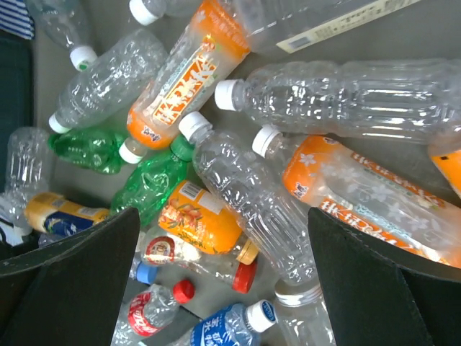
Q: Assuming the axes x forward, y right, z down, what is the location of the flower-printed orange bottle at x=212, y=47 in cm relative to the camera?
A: (26.0, -1.7, -11.8)
